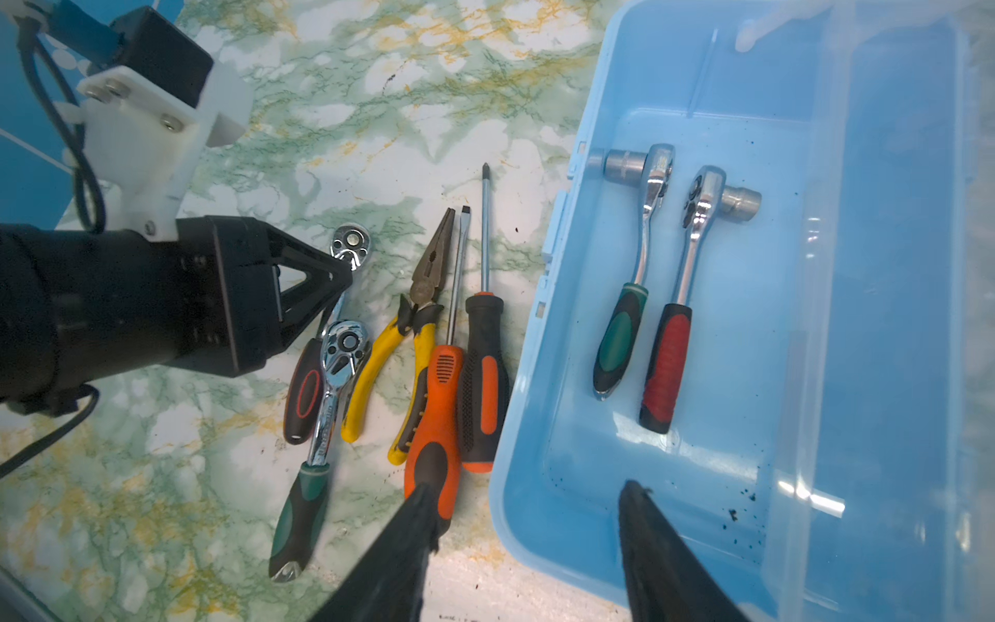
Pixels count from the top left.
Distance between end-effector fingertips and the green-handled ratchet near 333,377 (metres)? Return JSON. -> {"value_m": 0.188}
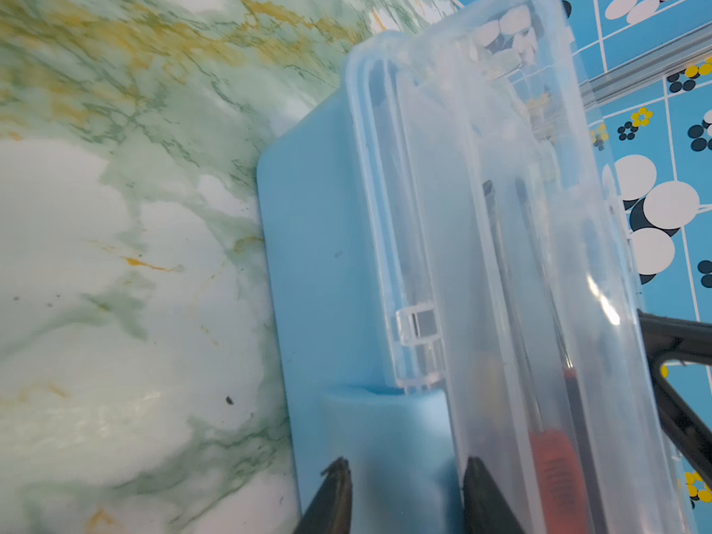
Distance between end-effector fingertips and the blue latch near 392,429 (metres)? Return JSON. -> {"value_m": 0.013}
